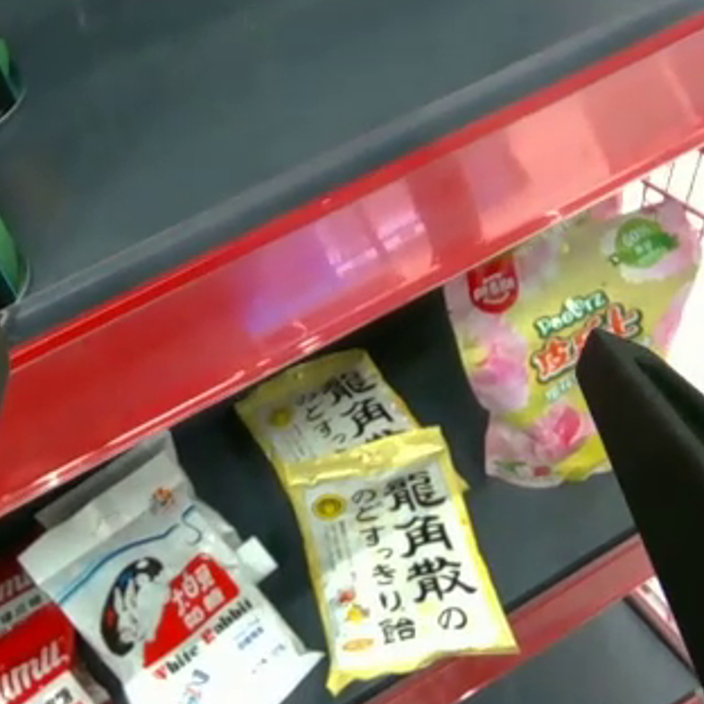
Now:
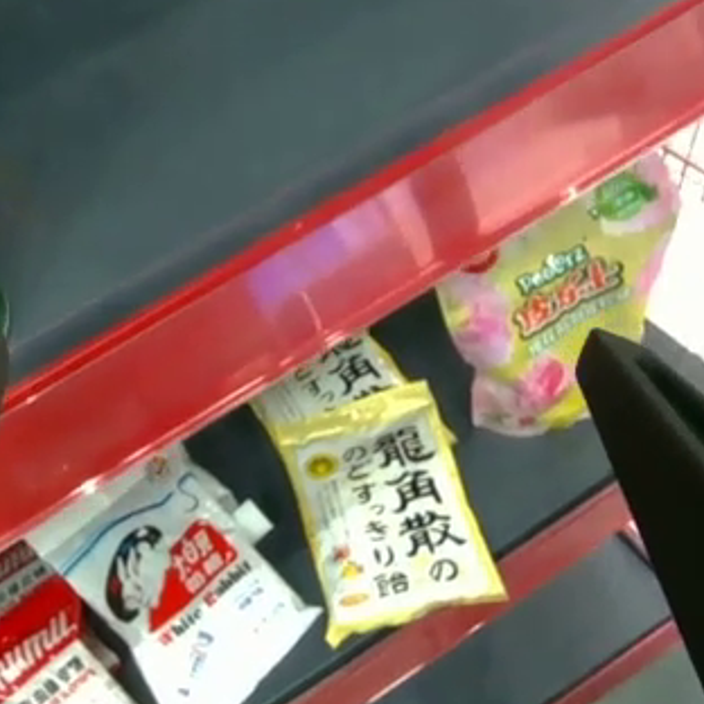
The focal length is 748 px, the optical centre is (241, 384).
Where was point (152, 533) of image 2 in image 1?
[152, 565]
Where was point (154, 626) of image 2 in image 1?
[148, 661]
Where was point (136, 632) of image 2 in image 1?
[129, 667]
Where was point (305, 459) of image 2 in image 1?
[313, 499]
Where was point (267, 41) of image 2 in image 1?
[300, 43]
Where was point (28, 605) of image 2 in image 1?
[19, 634]
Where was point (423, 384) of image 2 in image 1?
[436, 430]
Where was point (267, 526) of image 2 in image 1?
[271, 565]
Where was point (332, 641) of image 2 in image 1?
[333, 689]
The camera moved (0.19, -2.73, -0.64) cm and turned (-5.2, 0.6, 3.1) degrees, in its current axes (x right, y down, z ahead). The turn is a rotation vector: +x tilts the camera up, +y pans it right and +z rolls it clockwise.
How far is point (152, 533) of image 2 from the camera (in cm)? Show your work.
Match in image 1: (152, 565)
Lens distortion: small
Corrected for the turn = (152, 565) rotated by (5.2, -0.6, -3.1) degrees = (154, 499)
Parallax in y = 499 - 533 = -34 px
Pixels from centre = 499 - 384 = 115 px
Depth = (focal length · move down - pixels from centre · move ahead) / parallax = (748 · (-2.73) - 115 · (-0.64)) / (-34) = (-2042.04 - (-73.6)) / (-34) = -1968.44 / (-34) = 57.9 cm
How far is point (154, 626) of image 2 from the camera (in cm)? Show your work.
Match in image 1: (148, 661)
Lens distortion: small
Corrected for the turn = (148, 661) rotated by (5.2, -0.6, -3.1) degrees = (156, 591)
Parallax in y = 591 - 626 = -35 px
Pixels from centre = 591 - 384 = 207 px
Depth = (focal length · move down - pixels from centre · move ahead) / parallax = (748 · (-2.73) - 207 · (-0.64)) / (-35) = (-2042.04 - (-132.48)) / (-35) = -1909.56 / (-35) = 54.6 cm
